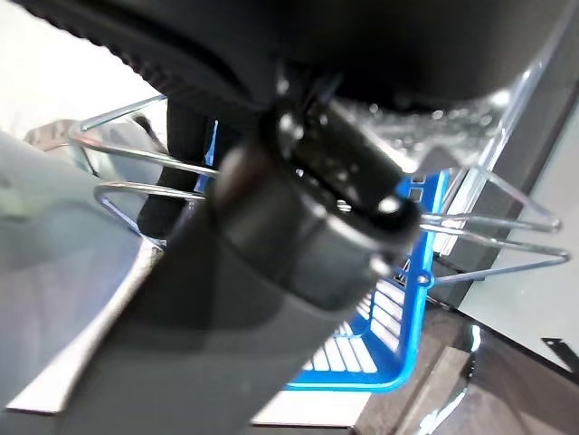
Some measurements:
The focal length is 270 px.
> How far is point column 69, row 69 from where the picture was taken, in centimeters? Answer in a sentence.
In this image, the depth of point column 69, row 69 is roughly 42.4 centimeters.
> Need depth of point column 402, row 345 from the camera. (Unit: centimeters) Answer in a sentence.
Along the camera's viewing axis, point column 402, row 345 is 28.5 centimeters out.
> depth from camera for point column 439, row 256
(Unit: centimeters) Answer in a sentence.
From the viewpoint of this photo, point column 439, row 256 is 68.2 centimeters away.
> What is the distance between the camera and point column 573, row 156, in centimeters? Answer in a sentence.
The depth of point column 573, row 156 is 75.0 centimeters.
> Which one is closer up, point column 548, row 145 or point column 124, row 87? Answer in a sentence.
In the depth comparison of point column 548, row 145 and point column 124, row 87, the closer one is point column 124, row 87.
> Give me the depth of point column 485, row 180. (Unit: centimeters) Answer in a sentence.
Looking through the camera, point column 485, row 180 is about 66.3 centimeters away.
> Work out how far point column 548, row 145 is from point column 485, row 180. (Unit: centimeters) Answer in a sentence.
A straight line from point column 548, row 145 to point column 485, row 180 would be 26.9 centimeters long.
